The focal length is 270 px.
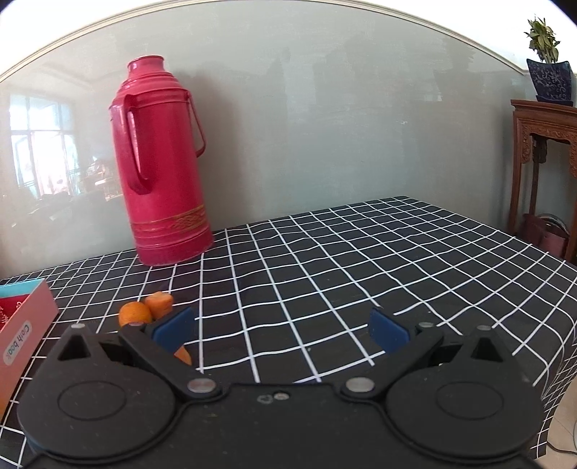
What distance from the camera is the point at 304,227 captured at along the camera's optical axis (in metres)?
0.506

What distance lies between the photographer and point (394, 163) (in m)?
0.624

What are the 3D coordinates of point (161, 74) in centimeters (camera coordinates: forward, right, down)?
(33.5, -19.2, -27.3)

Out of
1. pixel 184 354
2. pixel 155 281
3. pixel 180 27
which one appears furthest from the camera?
pixel 180 27

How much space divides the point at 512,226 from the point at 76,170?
4.311 feet

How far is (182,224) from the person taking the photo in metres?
0.411

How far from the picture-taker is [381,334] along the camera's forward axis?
10.8cm

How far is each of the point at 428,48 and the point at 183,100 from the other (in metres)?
0.699

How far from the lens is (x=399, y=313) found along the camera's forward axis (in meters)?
0.244

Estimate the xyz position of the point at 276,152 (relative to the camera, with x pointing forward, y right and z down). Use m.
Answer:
(0.544, -0.012, -0.195)

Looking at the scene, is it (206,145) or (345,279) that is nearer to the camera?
(345,279)

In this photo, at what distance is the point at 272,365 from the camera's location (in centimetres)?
20.6

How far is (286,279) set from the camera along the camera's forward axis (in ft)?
1.101

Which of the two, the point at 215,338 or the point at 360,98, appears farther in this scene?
the point at 360,98

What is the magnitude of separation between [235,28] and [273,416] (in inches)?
24.93

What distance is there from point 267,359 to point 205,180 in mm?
413

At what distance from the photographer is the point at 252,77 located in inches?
18.85
